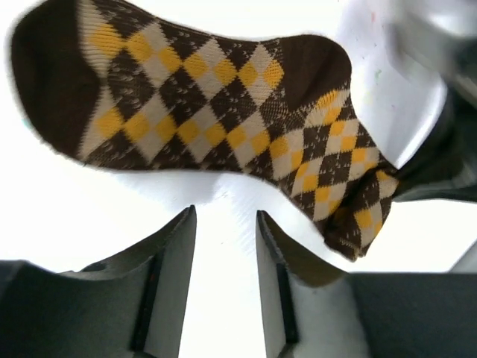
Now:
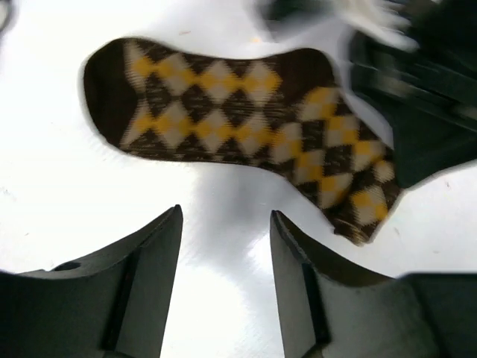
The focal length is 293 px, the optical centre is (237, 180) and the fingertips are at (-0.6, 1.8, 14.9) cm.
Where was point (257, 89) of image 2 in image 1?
[254, 83]
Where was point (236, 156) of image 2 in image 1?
[224, 164]
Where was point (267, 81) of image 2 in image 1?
[267, 73]
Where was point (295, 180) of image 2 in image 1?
[291, 192]
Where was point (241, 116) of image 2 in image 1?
[233, 116]
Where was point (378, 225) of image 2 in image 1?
[371, 238]
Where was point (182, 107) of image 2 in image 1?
[161, 101]
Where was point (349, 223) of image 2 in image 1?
[341, 235]
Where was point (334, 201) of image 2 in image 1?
[326, 213]
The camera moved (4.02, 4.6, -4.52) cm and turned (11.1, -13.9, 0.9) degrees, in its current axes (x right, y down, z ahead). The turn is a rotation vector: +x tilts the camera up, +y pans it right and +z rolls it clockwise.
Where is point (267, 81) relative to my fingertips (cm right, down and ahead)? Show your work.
Match in image 1: (267, 73)
Lens distortion: small
Corrected for the turn = (267, 73) rotated by (-11.1, 13.9, -0.9) degrees = (338, 129)
Disparity in x = 338 − 267 = 71 px
Pixels from centre = 338 − 237 = 101 px
Depth = (focal length × move right − pixels from centre × move ahead) ÷ disparity = (293 × 4.02 − 101 × (-4.52)) ÷ 71 = (1177.86 − (-456.52)) ÷ 71 = 1634.38 ÷ 71 = 23.0 cm
Right of the camera = (x − centre x) × depth ÷ focal length = (267 − 237) × 23.0 ÷ 293 = 2.4 cm
Down from the camera = (y − centre y) × depth ÷ focal length = (81 − 180) × 23.0 ÷ 293 = -7.8 cm
From the fingertips = (right, down, depth) − fingertips = (2.4, -7.8, 23.0) − (-0.6, 1.8, 14.9) = (3.0, -9.6, 8.1) cm
Between the fingers? no
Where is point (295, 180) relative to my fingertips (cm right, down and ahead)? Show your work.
Match in image 1: (291, 192)
Lens distortion: small
Corrected for the turn = (291, 192) rotated by (-11.1, 13.9, -0.9) degrees = (373, 252)
Disparity in x = 373 − 295 = 78 px
Pixels from centre = 373 − 237 = 136 px
Depth = (focal length × move right − pixels from centre × move ahead) ÷ disparity = (293 × 4.02 − 136 × (-4.52)) ÷ 78 = (1177.86 − (-614.72)) ÷ 78 = 1792.58 ÷ 78 = 23.0 cm
Right of the camera = (x − centre x) × depth ÷ focal length = (295 − 237) × 23.0 ÷ 293 = 4.6 cm
Down from the camera = (y − centre y) × depth ÷ focal length = (180 − 180) × 23.0 ÷ 293 = 0.0 cm
From the fingertips = (right, down, depth) − fingertips = (4.6, 0.0, 23.0) − (-0.6, 1.8, 14.9) = (5.2, -1.8, 8.1) cm
Between the fingers? no
